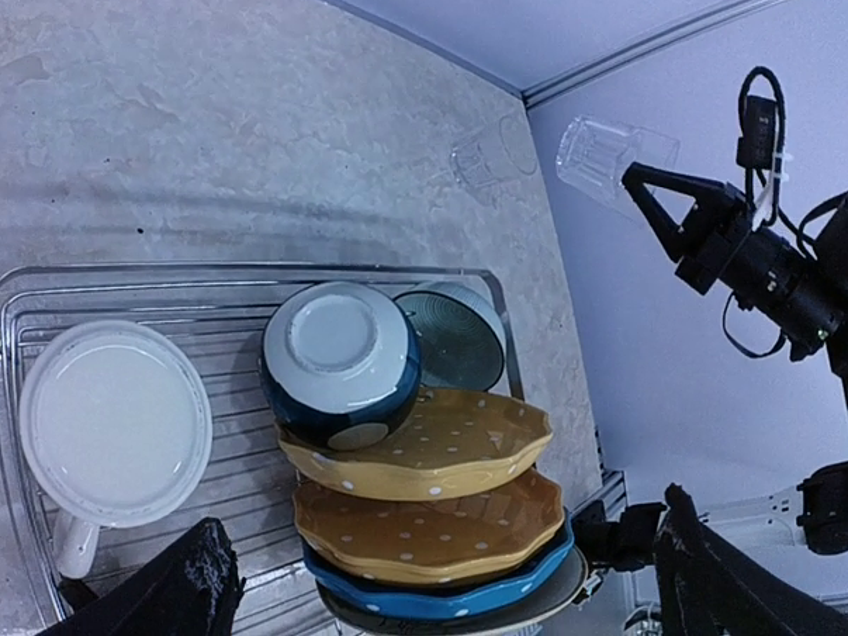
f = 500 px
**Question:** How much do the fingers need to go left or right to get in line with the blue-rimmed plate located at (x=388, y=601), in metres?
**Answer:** Relative to the jaws, the side-to-side position of the blue-rimmed plate located at (x=388, y=601) is 0.027 metres left.

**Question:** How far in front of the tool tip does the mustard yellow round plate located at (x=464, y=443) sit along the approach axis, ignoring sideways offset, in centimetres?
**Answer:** Ignoring sideways offset, the mustard yellow round plate located at (x=464, y=443) is ahead of the fingertips along the gripper's axis by 19.7 centimetres.

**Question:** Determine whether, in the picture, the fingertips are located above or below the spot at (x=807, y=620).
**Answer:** The fingertips appear above the spot at (x=807, y=620) in the picture.

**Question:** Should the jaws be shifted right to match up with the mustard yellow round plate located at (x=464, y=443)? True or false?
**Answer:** True

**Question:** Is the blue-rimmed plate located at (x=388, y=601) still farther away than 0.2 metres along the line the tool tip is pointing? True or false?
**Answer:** False

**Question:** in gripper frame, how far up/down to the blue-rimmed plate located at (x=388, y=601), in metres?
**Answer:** The TCP, moving up or down in the tool frame to center on the blue-rimmed plate located at (x=388, y=601), needs to go 0.171 metres down.

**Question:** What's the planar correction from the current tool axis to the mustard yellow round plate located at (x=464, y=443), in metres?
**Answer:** Aligning the claw with the mustard yellow round plate located at (x=464, y=443) in the tool frame takes 0.020 metres right and 0.151 metres down.

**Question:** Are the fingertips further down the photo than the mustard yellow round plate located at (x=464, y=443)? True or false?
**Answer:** True.

